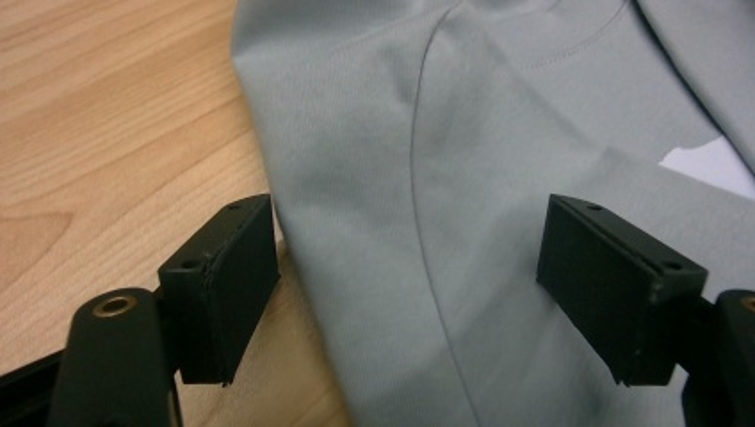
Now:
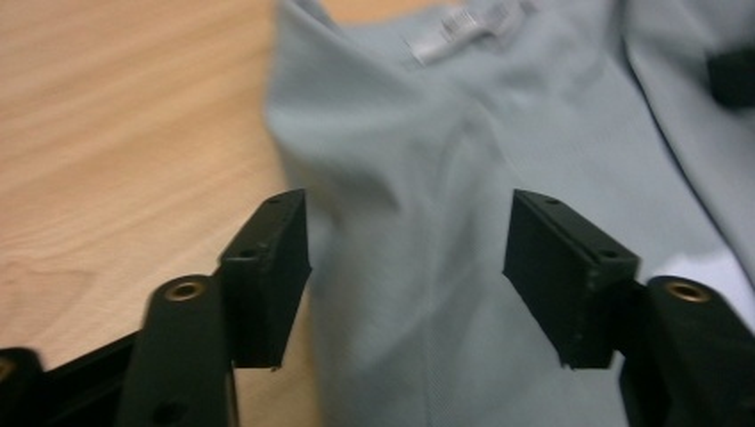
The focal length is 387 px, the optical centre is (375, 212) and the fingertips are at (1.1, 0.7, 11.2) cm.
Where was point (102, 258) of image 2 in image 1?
[79, 199]
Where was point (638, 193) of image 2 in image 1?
[630, 93]
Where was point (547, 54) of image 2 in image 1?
out of view
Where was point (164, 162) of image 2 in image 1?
[140, 100]
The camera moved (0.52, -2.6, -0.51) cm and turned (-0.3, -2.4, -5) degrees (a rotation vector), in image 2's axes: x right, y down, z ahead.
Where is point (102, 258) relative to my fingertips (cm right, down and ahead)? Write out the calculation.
In image 1: (79, 199)
Lens distortion: small
Without the rotation = (79, 199) rotated by (0.3, 2.4, 5) degrees = (106, 173)
Parallax in y = 173 - 258 = -85 px
Pixels from centre = 173 - 212 = -39 px
Depth = (focal length * move down - pixels from centre * move ahead) / parallax = (387 * (-2.6) - (-39) * (-0.51)) / (-85) = (-1006.2 - 19.89) / (-85) = -1026.09 / (-85) = 12.1 cm
Right of the camera = (x - centre x) * depth / focal length = (102 - 375) * 12.1 / 387 = -8.5 cm
Down from the camera = (y - centre y) * depth / focal length = (258 - 212) * 12.1 / 387 = 1.4 cm
Offset = (right, down, depth) - fingertips = (-8.5, 1.4, 12.1) - (1.1, 0.7, 11.2) = (-9.6, 0.7, 0.9) cm
Would closing now pinch that exact spot? no
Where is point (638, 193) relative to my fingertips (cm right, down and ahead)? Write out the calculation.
In image 1: (630, 93)
Lens distortion: small
Without the rotation = (630, 93) rotated by (0.3, 2.4, 5) degrees = (664, 111)
Parallax in y = 111 - 193 = -82 px
Pixels from centre = 111 - 212 = -101 px
Depth = (focal length * move down - pixels from centre * move ahead) / parallax = (387 * (-2.6) - (-101) * (-0.51)) / (-82) = (-1006.2 - 51.51) / (-82) = -1057.71 / (-82) = 12.9 cm
Right of the camera = (x - centre x) * depth / focal length = (638 - 375) * 12.9 / 387 = 8.8 cm
Down from the camera = (y - centre y) * depth / focal length = (193 - 212) * 12.9 / 387 = -0.6 cm
Offset = (right, down, depth) - fingertips = (8.8, -0.6, 12.9) - (1.1, 0.7, 11.2) = (7.7, -1.3, 1.7) cm
Would closing now pinch that exact spot? no
